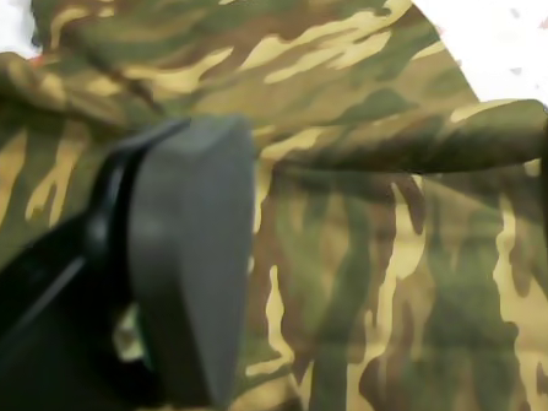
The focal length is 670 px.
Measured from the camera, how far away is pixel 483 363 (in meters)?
0.27

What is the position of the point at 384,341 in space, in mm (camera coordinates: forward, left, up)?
(279, -47, -57)

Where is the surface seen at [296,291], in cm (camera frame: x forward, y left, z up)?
(29.1, -1.1, -3.6)

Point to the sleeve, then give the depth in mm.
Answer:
(264,20), 351 mm

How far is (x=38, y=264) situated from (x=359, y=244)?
8.74 inches

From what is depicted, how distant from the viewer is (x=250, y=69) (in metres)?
0.34

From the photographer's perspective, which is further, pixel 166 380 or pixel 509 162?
pixel 509 162

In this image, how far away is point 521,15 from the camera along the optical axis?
352 millimetres

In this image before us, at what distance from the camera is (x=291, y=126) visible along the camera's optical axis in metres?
0.32

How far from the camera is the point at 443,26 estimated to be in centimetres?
35.2

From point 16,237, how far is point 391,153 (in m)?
0.17

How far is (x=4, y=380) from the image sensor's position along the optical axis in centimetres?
7.1

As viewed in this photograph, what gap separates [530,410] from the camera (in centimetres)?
26.2

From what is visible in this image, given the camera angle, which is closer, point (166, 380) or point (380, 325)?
point (166, 380)

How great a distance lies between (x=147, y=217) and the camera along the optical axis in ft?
0.28

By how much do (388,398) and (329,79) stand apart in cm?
15.7
